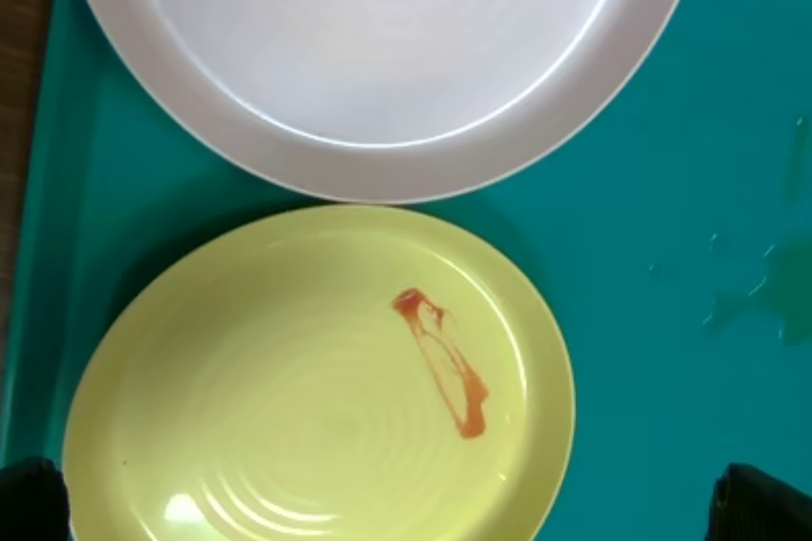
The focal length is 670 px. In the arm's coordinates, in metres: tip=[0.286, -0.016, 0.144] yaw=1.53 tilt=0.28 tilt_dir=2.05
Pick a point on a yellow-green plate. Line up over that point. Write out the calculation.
Yellow-green plate: pixel (317, 439)
Going straight down, the gripper lands at: (283, 230)
Error right in the image ~ 0.011 m
Error up in the image ~ -0.088 m
Image right, in the arm's axes = (cos(yaw), sin(yaw)) = (cos(1.53), sin(1.53)) = (0.041, 0.999)
Image up, in the arm's axes = (-sin(yaw), cos(yaw)) = (-0.999, 0.041)
Move = error right * image right + error up * image up = 0.011 * (0.041, 0.999) + (-0.088) * (-0.999, 0.041) = (0.088, 0.007) m
Target = tip + move = (0.286, -0.016) + (0.088, 0.007) = (0.374, -0.009) m
Distance to move = sqrt(0.088**2 + 0.007**2) = 0.088 m
Lined up before moving (within 0.02 m)? 0.088 >= 0.02, so no
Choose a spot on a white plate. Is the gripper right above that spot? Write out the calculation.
White plate: pixel (327, 25)
Going straight down, the gripper lands at: (283, 230)
Error right in the image ~ 0.016 m
Error up in the image ~ 0.065 m
Image right, in the arm's axes = (cos(yaw), sin(yaw)) = (cos(1.53), sin(1.53)) = (0.041, 0.999)
Image up, in the arm's axes = (-sin(yaw), cos(yaw)) = (-0.999, 0.041)
Move = error right * image right + error up * image up = 0.016 * (0.041, 0.999) + 0.065 * (-0.999, 0.041) = (-0.064, 0.019) m
Target = tip + move = (0.286, -0.016) + (-0.064, 0.019) = (0.222, 0.003) m
Distance to move = sqrt((-0.064)**2 + 0.019**2) = 0.067 m
Lined up (within 0.02 m)? 0.067 >= 0.02, so no
